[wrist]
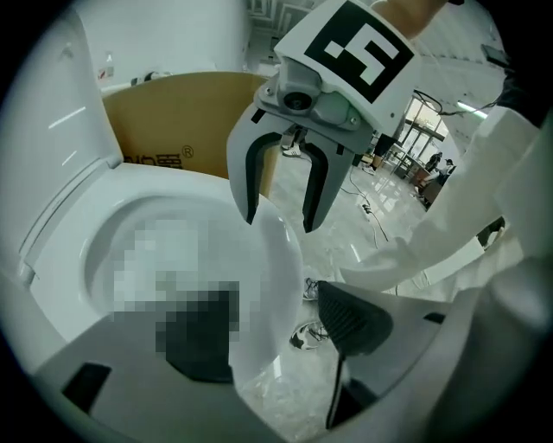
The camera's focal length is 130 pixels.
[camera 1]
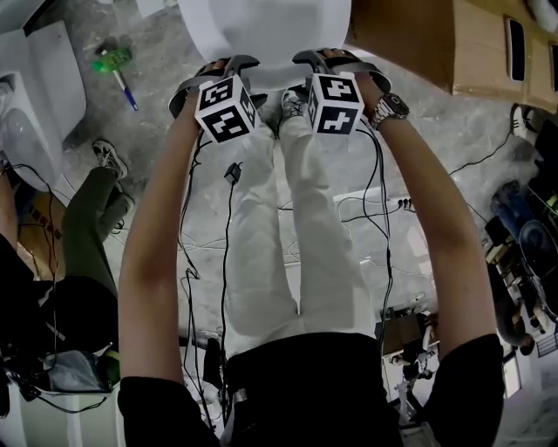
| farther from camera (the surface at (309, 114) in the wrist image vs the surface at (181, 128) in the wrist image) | the surface at (181, 128) in the wrist image |
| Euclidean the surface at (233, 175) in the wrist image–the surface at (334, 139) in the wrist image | 0.105m |
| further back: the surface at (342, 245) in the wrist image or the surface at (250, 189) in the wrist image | the surface at (342, 245) in the wrist image |
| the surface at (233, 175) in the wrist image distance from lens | 0.122m |
